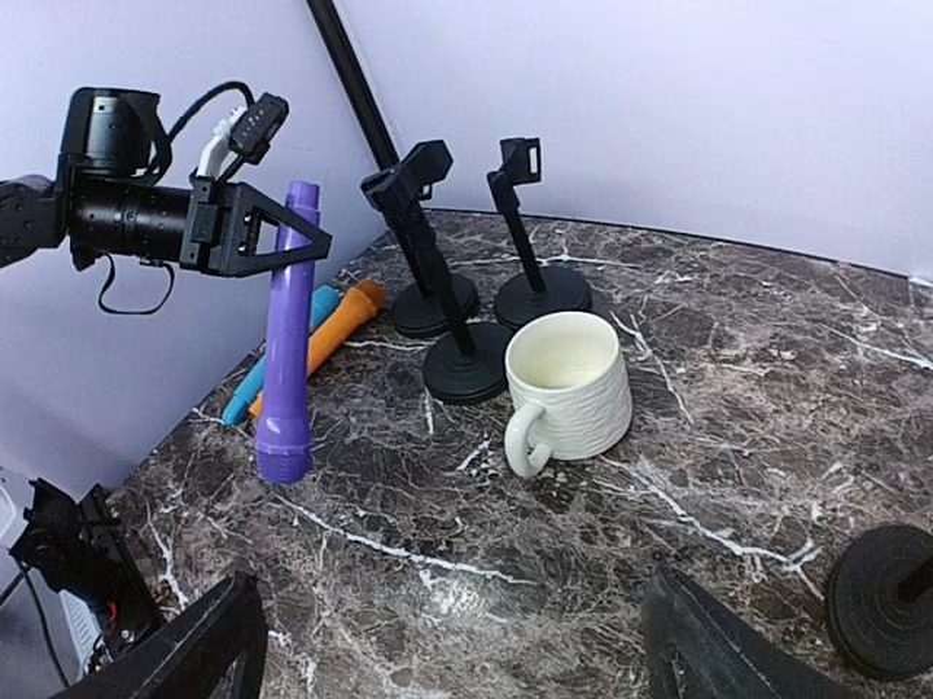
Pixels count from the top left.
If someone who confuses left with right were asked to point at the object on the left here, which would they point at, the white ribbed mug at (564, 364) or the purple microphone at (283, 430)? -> the white ribbed mug
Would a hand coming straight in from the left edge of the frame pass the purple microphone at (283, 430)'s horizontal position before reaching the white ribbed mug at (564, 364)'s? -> yes
